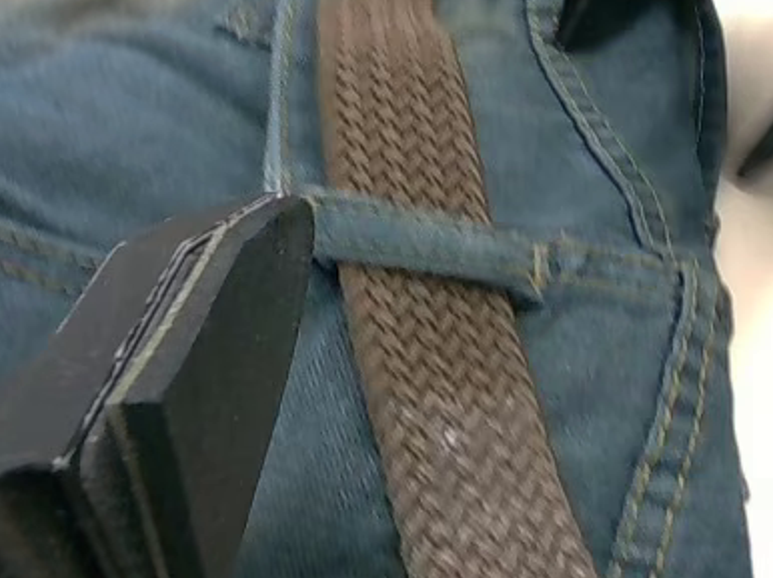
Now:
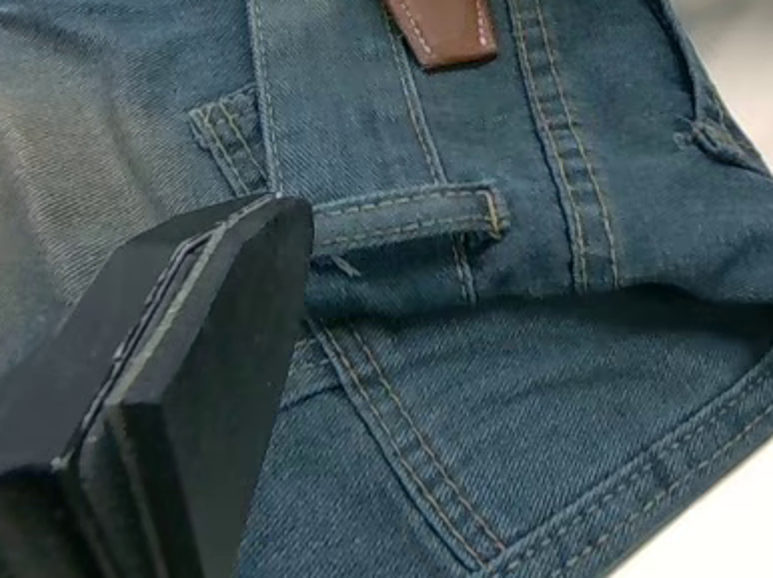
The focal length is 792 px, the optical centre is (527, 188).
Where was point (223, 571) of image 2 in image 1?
on the gripper
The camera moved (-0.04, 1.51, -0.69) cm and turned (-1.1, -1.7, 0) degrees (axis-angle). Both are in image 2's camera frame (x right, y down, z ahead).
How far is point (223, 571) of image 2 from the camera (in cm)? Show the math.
Match in image 1: it moves with the camera, so can't triangulate
Depth ≈ 7.1 cm
